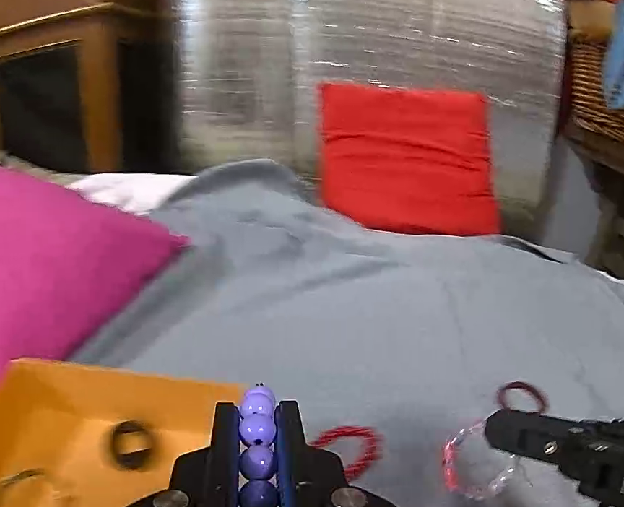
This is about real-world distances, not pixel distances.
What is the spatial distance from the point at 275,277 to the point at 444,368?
0.843ft

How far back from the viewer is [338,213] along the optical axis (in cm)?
89.1

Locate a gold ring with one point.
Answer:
(27, 499)

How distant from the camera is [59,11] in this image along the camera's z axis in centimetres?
76.5

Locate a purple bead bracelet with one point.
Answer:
(258,463)

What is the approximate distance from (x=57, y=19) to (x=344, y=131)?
0.692 meters

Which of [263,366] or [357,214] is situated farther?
[357,214]

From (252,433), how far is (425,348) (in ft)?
1.282

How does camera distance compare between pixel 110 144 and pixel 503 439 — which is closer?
pixel 503 439

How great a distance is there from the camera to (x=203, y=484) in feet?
0.264

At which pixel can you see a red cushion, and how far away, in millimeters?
(406, 159), 935 millimeters

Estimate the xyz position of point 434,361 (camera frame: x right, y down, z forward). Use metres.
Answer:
(0.130, 0.109, 0.443)

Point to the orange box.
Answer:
(77, 405)

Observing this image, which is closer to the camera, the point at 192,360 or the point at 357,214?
the point at 192,360

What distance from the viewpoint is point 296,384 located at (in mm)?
401

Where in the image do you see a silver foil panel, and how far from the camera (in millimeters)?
[366,37], 977 millimeters

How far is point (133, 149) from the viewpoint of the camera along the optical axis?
100.2 cm

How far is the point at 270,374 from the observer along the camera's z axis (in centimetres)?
41.2

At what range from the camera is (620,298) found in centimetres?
60.8

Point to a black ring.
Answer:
(129, 445)

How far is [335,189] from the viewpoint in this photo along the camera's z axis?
917 mm

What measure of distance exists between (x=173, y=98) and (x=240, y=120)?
18.2 cm

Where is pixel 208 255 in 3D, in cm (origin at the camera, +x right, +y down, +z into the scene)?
(-14.0, 0.2, 59.1)
